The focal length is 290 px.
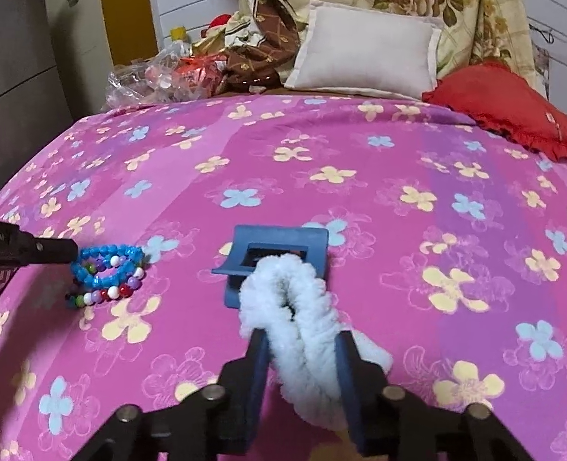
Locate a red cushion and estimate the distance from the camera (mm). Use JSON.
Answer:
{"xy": [507, 110], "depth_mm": 385}

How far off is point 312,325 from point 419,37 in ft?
2.882

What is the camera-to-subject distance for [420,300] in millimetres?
163

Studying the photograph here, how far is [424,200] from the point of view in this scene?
9.58 inches

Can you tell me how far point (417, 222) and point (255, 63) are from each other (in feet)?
2.338

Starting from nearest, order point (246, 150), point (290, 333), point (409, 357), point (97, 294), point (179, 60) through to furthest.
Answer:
1. point (290, 333)
2. point (409, 357)
3. point (97, 294)
4. point (246, 150)
5. point (179, 60)

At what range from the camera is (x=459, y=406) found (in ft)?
0.351

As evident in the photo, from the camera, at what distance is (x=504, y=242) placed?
0.631 feet

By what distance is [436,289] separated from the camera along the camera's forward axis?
0.550 feet

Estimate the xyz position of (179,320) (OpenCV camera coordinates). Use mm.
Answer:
(-68, 57, 170)

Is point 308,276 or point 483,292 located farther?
point 483,292

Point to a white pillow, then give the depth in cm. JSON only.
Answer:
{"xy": [367, 54], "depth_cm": 63.7}

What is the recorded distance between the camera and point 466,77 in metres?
0.496

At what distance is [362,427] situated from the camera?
0.200 ft

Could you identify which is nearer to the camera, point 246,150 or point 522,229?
point 522,229

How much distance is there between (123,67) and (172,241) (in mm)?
873

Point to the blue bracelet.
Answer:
(108, 262)

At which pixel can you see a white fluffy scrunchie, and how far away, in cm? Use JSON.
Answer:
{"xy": [297, 318], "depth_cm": 11.9}

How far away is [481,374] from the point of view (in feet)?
0.386

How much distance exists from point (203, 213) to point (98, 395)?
0.177 metres

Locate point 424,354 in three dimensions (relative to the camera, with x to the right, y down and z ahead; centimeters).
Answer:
(7.9, 6.8, 13.5)
